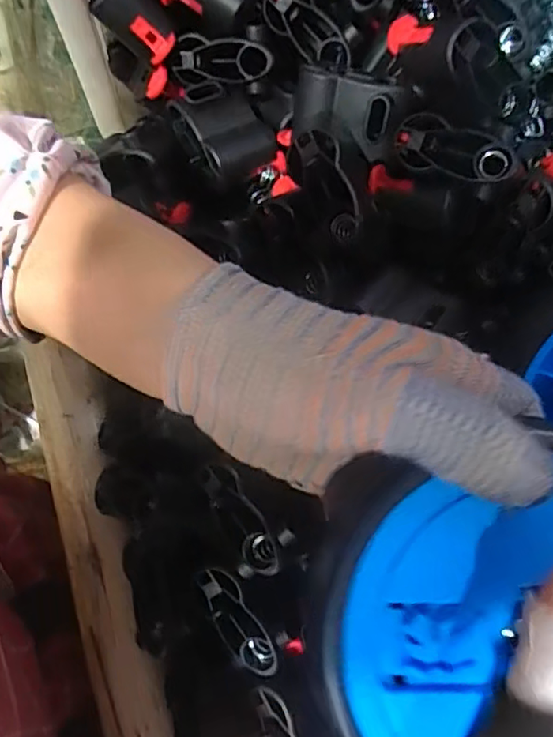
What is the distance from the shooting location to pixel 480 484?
17.0cm

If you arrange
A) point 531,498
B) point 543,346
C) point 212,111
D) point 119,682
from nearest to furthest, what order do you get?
point 531,498
point 543,346
point 119,682
point 212,111

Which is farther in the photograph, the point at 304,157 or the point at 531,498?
the point at 304,157

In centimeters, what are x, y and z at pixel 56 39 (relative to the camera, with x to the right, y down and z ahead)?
(-18.6, -27.9, 48.8)

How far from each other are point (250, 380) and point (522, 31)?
0.862ft

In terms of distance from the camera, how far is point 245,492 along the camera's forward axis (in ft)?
0.988

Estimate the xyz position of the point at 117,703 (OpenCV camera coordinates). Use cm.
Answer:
(-8.3, 17.5, 30.9)

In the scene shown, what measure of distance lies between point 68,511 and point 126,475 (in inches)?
2.37

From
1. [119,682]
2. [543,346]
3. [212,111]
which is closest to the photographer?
[543,346]

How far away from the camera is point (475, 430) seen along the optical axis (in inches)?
6.43

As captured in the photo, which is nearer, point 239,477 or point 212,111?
point 239,477

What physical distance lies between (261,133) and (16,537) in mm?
309

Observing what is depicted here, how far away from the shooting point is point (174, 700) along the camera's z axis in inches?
12.10

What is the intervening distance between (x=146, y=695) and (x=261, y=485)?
0.127 meters

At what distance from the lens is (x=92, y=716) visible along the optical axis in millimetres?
353

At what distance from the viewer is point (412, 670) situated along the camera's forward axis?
0.592 feet

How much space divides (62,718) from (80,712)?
0.014 metres

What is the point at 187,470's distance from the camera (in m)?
0.311

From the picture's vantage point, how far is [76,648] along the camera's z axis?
14.26 inches

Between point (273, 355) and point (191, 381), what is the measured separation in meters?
0.037

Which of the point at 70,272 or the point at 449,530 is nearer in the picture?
the point at 449,530

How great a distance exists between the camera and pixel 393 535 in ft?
0.598

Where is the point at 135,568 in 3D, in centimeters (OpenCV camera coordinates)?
(-7.6, 10.8, 31.8)
